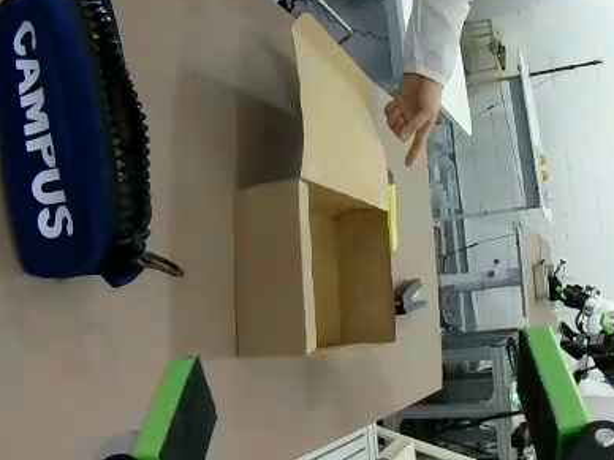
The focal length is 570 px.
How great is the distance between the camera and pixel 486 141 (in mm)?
3928

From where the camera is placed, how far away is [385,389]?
0.918 metres

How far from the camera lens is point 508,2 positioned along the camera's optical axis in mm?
4358

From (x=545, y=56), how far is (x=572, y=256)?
5.294 ft

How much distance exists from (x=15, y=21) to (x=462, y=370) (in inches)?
117.81

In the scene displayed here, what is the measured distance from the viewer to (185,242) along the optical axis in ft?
1.799

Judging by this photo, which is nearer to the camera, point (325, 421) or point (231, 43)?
point (231, 43)

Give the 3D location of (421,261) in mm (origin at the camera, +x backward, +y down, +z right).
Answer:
(-1144, 65, 231)

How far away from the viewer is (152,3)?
1.739 ft

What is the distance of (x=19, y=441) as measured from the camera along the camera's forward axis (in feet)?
1.178

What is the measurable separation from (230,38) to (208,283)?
28.5 cm

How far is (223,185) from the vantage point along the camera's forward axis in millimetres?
611

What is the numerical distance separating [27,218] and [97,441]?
0.185 metres

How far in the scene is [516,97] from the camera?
11.262 ft

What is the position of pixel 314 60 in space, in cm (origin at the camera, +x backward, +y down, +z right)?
(-64.5, -19.5, 0.7)

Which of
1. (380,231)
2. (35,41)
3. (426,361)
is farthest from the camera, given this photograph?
(426,361)

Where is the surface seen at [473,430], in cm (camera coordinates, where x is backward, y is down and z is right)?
(-266.3, 101.1, 81.2)

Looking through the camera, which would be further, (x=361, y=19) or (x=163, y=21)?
(x=361, y=19)

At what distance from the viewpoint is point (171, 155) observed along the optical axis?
0.543 m

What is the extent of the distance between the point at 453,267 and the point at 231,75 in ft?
11.399

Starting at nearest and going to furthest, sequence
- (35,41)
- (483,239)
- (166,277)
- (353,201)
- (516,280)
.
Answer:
(35,41) < (166,277) < (353,201) < (516,280) < (483,239)

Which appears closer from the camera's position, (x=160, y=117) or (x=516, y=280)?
(x=160, y=117)

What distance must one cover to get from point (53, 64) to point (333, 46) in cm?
43.4
